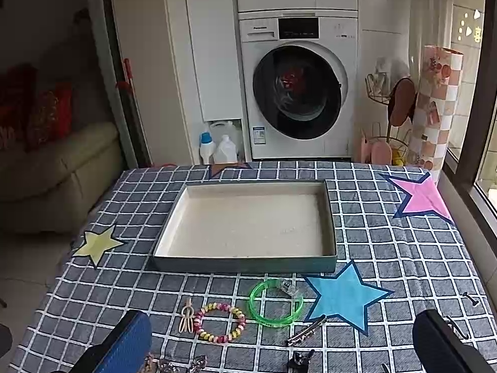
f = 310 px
The small black clip @ (298, 364) appears at a camera distance of 34.5 cm.
By my estimate, the shallow tray is 54.8 cm from the camera.
For the shallow tray, the width is 30.2 cm.
Between the shallow tray @ (262, 227) and the small black clip @ (298, 364), the distance is 26.5 cm.
